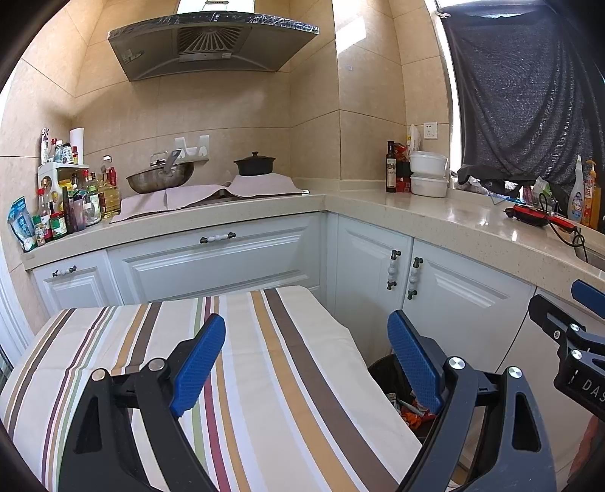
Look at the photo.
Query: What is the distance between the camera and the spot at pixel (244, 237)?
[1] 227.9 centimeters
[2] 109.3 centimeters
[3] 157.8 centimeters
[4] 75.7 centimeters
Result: [4] 75.7 centimeters
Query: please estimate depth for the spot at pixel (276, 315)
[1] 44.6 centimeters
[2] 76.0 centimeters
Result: [1] 44.6 centimeters
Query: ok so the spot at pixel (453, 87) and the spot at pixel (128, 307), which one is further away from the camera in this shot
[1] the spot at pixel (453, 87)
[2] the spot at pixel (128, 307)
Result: [1] the spot at pixel (453, 87)
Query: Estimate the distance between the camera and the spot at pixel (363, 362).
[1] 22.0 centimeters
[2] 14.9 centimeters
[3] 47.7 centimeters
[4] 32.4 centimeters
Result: [4] 32.4 centimeters
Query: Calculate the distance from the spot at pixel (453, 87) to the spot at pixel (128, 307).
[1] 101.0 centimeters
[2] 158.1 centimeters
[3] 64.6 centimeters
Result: [2] 158.1 centimeters
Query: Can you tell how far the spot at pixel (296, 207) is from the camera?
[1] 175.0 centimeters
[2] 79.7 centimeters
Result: [2] 79.7 centimeters
